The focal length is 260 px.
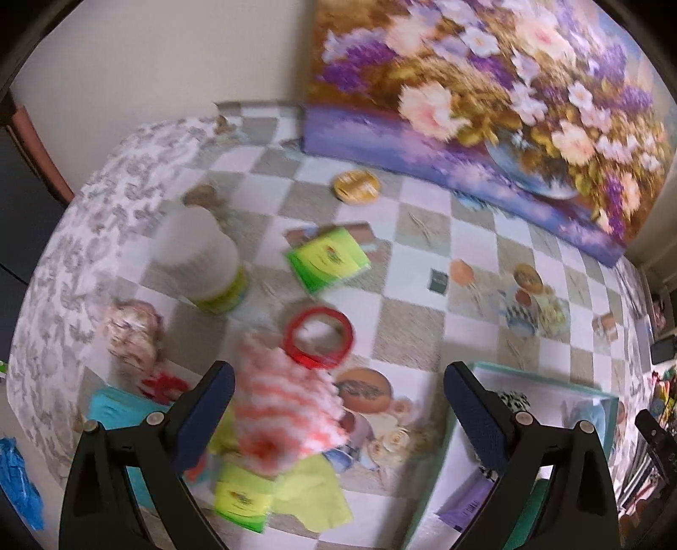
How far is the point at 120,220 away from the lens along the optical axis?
0.27 meters

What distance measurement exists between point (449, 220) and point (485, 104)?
15.7 centimetres

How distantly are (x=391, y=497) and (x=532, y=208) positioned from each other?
39.2 cm

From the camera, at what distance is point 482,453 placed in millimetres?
67

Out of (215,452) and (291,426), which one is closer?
(291,426)

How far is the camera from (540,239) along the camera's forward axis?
0.29 metres

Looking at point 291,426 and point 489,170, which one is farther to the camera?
point 489,170

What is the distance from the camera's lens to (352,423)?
19.8 centimetres

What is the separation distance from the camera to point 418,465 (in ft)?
0.60

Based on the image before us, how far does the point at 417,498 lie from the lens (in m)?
0.17

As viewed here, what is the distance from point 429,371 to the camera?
0.712 feet

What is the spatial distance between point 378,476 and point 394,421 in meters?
0.05

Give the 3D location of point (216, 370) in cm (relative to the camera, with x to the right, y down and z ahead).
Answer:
(-4.9, 3.2, 9.3)

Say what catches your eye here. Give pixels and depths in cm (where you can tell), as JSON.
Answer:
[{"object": "pink-and-white fluffy cloth", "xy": [288, 415], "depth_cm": 14.3}, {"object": "tray", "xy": [542, 381], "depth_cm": 19.1}, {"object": "flower painting", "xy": [487, 85]}, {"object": "white bottle", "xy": [199, 262], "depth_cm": 14.7}, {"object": "red tape ring", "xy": [320, 336]}, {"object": "green packet", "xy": [328, 258], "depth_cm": 23.0}]

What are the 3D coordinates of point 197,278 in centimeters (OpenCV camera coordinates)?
(-9.4, -0.8, 15.7)

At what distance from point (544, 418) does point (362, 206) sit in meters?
0.32

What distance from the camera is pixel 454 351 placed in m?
0.22

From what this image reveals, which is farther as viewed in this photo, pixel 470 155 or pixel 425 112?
pixel 470 155
